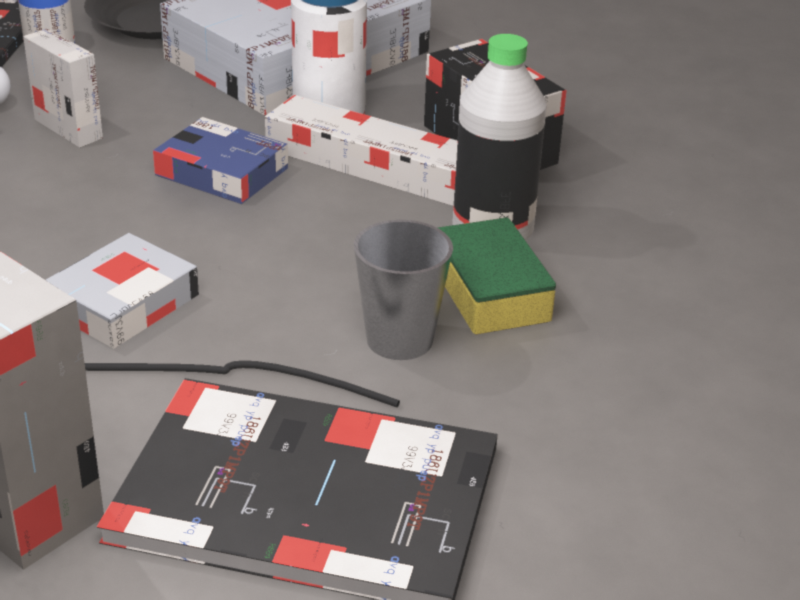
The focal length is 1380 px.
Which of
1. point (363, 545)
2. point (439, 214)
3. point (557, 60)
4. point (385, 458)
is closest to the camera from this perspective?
point (363, 545)

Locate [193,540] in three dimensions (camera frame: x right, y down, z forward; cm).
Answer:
(-12.6, 14.6, 83.6)

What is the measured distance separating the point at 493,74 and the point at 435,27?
438 millimetres

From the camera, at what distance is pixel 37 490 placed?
812mm

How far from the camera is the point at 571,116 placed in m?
1.33

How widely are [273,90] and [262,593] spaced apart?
0.61 m

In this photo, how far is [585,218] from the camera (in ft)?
3.88

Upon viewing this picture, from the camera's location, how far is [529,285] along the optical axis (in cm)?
103.2

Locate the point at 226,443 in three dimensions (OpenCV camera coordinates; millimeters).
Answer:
(-115, 95, 909)

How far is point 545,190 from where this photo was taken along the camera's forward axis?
1.22m

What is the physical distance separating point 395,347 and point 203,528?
0.22 metres

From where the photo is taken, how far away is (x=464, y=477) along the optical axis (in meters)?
0.89

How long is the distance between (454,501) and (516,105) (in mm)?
349

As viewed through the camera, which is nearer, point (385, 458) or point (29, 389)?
point (29, 389)

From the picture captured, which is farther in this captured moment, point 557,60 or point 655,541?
point 557,60

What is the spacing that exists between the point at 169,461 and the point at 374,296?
0.19 m

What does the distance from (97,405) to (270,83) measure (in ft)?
1.48

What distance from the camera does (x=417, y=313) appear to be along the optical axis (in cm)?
98.2

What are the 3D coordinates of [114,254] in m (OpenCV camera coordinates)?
(-0.221, -0.035, 1.063)

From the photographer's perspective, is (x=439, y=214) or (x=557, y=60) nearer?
(x=439, y=214)

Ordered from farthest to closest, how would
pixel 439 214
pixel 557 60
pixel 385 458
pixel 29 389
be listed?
1. pixel 557 60
2. pixel 439 214
3. pixel 385 458
4. pixel 29 389

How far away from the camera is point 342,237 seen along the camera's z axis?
1.15 meters

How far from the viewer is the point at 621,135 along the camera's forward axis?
130.5cm
